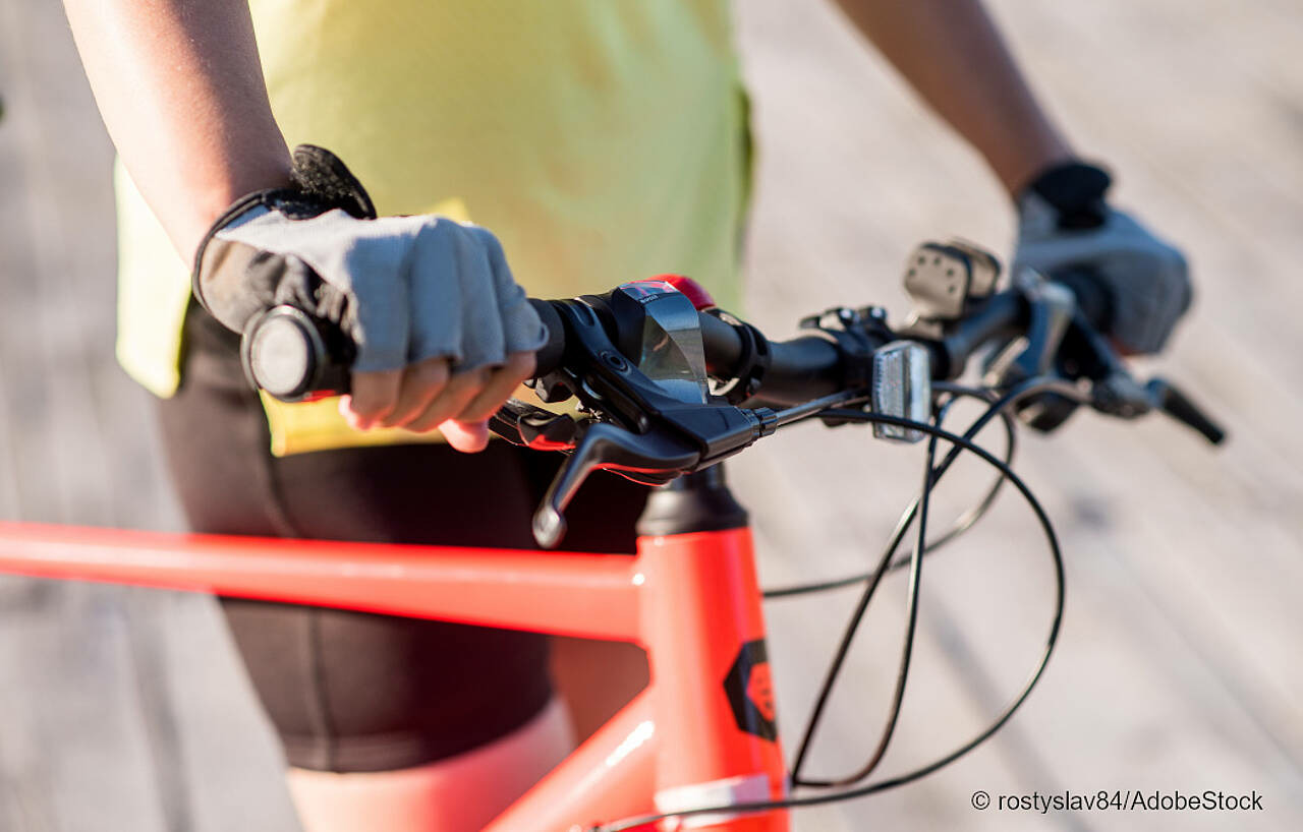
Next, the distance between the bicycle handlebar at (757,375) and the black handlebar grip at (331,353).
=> 20.8 centimetres
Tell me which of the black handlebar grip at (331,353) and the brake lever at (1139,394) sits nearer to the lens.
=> The black handlebar grip
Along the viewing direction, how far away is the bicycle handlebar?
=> 73.0 centimetres
